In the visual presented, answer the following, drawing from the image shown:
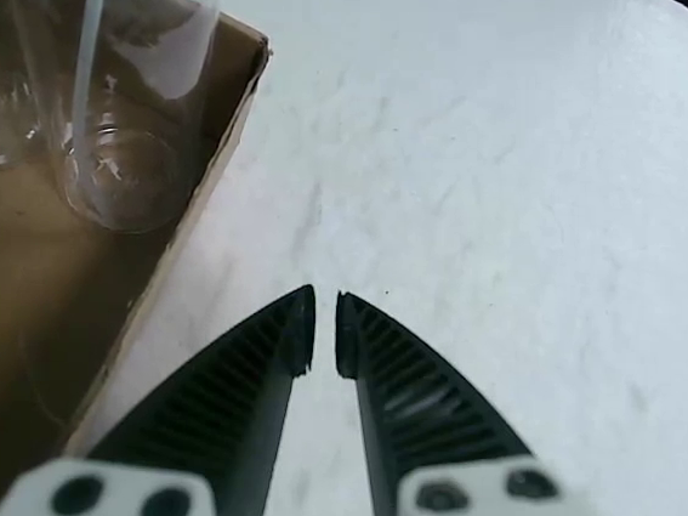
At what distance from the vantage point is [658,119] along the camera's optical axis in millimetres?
322

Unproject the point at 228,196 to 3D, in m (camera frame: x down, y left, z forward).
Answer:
(-0.023, 0.043, 0.202)

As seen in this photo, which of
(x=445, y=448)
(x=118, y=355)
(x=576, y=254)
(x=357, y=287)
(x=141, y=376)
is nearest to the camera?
(x=445, y=448)

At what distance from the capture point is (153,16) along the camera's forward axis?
109 mm

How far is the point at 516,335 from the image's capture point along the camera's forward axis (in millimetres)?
217

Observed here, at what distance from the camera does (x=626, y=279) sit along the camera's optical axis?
0.828 feet

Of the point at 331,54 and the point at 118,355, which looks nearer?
the point at 118,355

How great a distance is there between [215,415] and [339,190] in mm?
140

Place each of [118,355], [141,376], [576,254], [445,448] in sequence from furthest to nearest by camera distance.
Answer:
[576,254] → [141,376] → [118,355] → [445,448]

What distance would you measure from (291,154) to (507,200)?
102 mm

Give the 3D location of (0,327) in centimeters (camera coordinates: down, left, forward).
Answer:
(1.9, 9.6, 15.6)

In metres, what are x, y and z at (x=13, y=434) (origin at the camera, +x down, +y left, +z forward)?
(0.046, 0.087, 0.147)

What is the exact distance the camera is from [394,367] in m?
0.106

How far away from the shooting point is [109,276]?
0.173m

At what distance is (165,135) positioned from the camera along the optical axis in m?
0.180

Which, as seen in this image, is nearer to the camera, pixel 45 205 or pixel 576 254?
pixel 45 205

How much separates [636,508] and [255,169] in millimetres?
190

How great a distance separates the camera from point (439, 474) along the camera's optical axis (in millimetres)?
78

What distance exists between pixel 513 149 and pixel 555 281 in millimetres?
70

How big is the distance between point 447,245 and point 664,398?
0.364 ft

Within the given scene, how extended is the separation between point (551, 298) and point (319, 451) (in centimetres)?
12.1

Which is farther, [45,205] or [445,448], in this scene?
[45,205]

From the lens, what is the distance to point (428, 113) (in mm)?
258
